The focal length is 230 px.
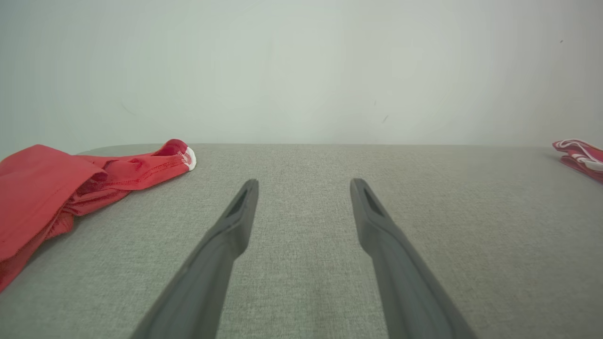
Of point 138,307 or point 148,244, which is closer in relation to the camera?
point 138,307

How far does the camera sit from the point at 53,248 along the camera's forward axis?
181mm

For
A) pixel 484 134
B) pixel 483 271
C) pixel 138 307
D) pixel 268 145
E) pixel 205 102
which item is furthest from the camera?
pixel 484 134

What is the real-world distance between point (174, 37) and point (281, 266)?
0.47 m

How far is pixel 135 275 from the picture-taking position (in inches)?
6.46

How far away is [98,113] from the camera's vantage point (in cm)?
47.5

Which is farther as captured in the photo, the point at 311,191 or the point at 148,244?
the point at 311,191

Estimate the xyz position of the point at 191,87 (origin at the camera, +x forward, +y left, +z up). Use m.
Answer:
(0.466, 0.228, 0.191)

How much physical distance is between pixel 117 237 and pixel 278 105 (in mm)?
389

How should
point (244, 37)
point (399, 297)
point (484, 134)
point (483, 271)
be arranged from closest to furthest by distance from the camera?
point (399, 297) < point (483, 271) < point (244, 37) < point (484, 134)

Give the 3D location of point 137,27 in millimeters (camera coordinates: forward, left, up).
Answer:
(405, 305, 283)

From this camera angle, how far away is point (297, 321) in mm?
143

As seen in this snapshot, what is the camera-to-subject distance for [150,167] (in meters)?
0.25

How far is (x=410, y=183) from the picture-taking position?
10.72 inches

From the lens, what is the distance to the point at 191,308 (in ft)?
0.19

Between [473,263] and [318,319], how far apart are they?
0.14 m

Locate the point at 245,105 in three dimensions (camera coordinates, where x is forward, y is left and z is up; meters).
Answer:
(0.493, 0.122, 0.161)

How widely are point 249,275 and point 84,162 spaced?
0.681ft

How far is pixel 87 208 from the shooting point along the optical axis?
0.20 m

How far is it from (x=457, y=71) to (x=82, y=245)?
2.230ft

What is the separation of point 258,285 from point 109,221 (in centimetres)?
16.1

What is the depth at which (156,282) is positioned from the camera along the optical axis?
161 millimetres

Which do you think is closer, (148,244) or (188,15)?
(148,244)
